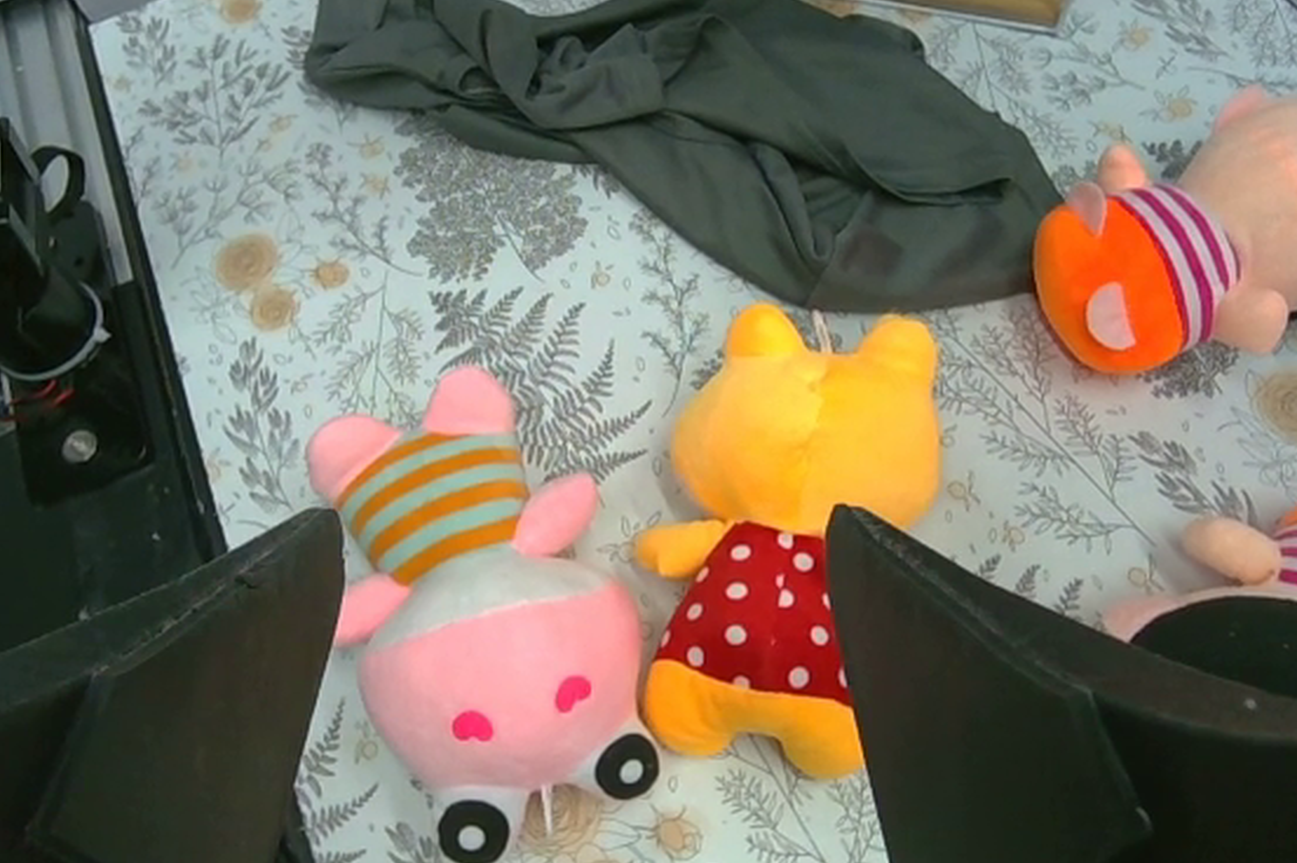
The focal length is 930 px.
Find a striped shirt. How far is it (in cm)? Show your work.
Pixel: (1192, 245)
Opposite edges: (1157, 185), (1214, 311)
Size in pixels = √((1214 − 1157)² + (311 − 185)²) = 138 px
True size ≈ 6.5 cm
Depth = focal length × true size / size in pixels = 930 × 6.5 / 138 = 43.8 cm
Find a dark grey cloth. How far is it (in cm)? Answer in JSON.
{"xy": [791, 134], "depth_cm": 51.6}
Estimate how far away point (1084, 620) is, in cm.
42.1
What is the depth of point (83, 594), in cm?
47.5
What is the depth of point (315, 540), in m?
0.133
